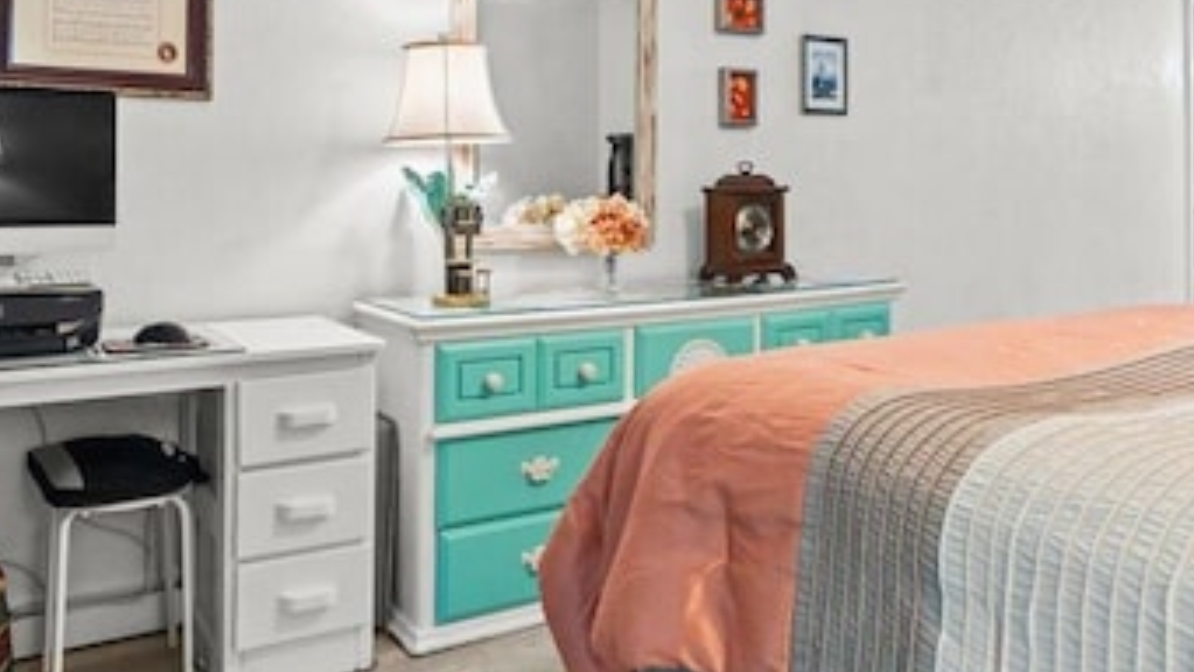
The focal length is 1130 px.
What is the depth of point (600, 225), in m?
3.316
